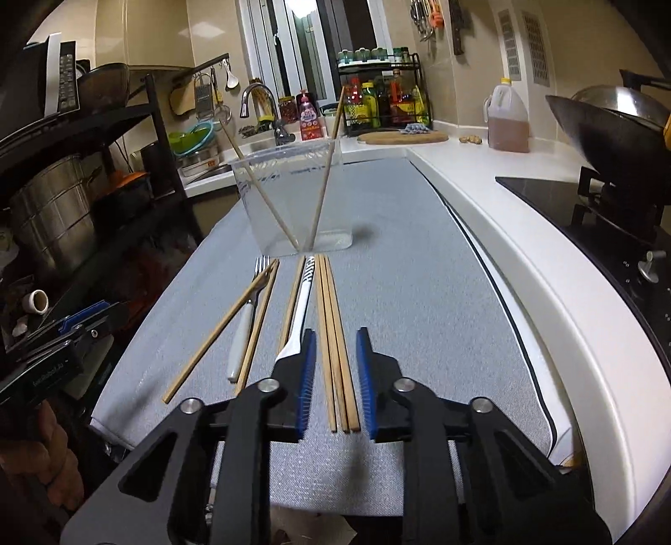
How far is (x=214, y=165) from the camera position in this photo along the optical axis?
119.7cm

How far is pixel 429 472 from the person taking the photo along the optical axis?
0.04 metres

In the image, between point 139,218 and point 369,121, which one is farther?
point 369,121

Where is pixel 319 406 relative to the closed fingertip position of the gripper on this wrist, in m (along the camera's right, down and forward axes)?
(-0.014, 0.067, 0.054)

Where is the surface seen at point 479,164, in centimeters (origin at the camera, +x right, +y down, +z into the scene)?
(33.0, -25.1, 48.1)

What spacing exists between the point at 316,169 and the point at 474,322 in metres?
0.26

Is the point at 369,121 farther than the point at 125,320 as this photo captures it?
Yes

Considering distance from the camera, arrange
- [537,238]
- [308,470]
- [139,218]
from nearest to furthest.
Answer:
[308,470], [537,238], [139,218]

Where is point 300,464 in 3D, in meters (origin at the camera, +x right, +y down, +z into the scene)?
(-0.025, 0.134, 0.145)

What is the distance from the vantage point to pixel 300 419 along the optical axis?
6.7 cm

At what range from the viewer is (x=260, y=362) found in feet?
0.75

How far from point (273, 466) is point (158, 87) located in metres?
1.71

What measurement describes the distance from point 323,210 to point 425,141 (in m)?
0.62

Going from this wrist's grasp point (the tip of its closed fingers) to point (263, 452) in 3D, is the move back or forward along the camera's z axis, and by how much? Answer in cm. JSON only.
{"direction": "back", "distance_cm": 7.7}

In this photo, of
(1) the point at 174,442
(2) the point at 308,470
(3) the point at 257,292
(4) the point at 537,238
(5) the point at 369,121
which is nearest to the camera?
(1) the point at 174,442

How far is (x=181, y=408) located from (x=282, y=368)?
0.04 metres

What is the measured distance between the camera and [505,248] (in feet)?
0.75

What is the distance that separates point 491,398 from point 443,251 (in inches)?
8.09

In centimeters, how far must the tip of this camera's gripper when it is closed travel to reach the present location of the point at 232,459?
8.7

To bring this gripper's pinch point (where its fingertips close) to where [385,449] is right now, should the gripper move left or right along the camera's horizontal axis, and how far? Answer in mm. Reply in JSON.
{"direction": "right", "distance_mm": 34}

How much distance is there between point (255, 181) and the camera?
317mm

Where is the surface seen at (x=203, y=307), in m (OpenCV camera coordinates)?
(-0.175, 0.045, 0.307)

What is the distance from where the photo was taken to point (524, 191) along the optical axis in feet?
1.04

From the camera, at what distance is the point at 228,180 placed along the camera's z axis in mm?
810

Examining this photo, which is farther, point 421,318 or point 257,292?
point 257,292

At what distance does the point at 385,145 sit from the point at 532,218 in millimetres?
621

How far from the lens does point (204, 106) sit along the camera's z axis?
1094 mm
